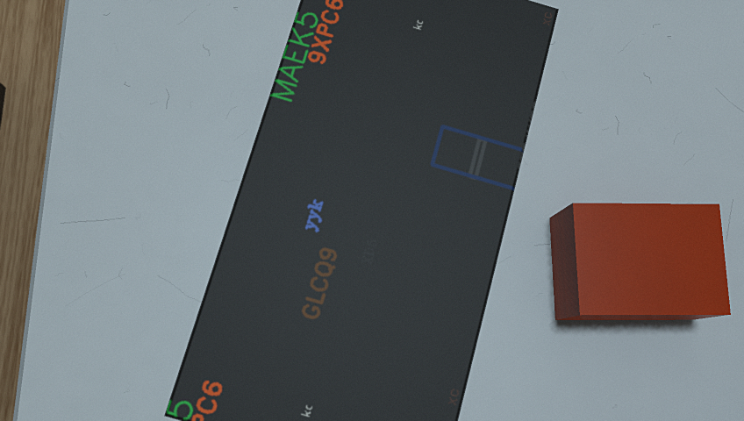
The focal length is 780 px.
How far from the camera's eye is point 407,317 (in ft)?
0.588

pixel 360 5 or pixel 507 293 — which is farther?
pixel 507 293

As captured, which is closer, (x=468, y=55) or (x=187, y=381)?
(x=187, y=381)

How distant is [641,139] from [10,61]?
102.7cm

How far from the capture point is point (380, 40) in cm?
19.3

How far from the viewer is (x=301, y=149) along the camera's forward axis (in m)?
0.185

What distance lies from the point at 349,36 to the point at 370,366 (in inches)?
3.16

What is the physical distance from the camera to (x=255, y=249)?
0.180 meters

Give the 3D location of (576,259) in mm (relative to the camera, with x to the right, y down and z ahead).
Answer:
(64, 15, 241)

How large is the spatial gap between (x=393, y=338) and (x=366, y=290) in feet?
0.042

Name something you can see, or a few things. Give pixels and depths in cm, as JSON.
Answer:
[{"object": "block", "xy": [639, 261], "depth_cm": 24.2}]

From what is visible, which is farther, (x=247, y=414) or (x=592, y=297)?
(x=592, y=297)

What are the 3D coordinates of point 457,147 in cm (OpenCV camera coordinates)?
(2.1, -1.5, 18.9)

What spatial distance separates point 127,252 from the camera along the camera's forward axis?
254 mm

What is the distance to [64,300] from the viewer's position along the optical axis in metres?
0.250

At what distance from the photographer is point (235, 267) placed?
0.585 ft

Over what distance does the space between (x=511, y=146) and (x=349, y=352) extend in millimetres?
63

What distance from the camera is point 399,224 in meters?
0.184
